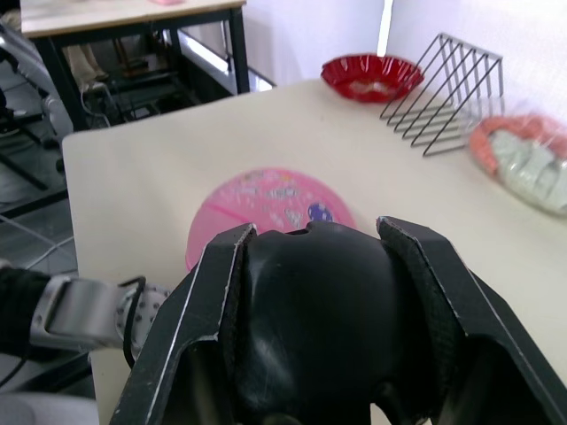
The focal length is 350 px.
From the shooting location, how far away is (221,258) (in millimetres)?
73

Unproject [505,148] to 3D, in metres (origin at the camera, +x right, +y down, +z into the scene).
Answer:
(0.357, -0.100, 0.551)

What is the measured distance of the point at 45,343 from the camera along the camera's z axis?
30.2 centimetres

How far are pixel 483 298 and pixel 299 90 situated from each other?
0.844 m

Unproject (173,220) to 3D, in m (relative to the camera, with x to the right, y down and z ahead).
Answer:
(-0.165, 0.016, 0.520)

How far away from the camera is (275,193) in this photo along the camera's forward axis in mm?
313

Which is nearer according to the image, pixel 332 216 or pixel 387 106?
pixel 332 216

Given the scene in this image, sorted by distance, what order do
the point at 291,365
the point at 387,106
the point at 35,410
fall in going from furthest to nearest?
the point at 387,106 → the point at 35,410 → the point at 291,365

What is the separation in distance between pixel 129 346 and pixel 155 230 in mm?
240

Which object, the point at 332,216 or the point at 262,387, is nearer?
the point at 262,387

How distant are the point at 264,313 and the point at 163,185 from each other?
558 mm

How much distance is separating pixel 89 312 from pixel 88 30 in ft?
3.925

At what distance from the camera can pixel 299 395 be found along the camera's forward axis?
60mm

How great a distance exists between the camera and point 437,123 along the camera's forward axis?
0.706 metres

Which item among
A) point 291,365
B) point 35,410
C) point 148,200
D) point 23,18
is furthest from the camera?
point 23,18

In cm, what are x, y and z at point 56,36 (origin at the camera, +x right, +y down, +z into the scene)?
(-74.1, -56.7, 111.8)

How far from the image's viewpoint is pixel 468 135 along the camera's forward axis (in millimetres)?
666

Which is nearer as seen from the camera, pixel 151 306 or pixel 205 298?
pixel 205 298

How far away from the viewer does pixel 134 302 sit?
299 millimetres

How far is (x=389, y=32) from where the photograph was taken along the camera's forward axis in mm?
1008

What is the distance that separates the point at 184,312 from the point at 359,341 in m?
0.032

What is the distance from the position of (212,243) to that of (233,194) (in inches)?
9.76

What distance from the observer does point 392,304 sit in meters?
0.069
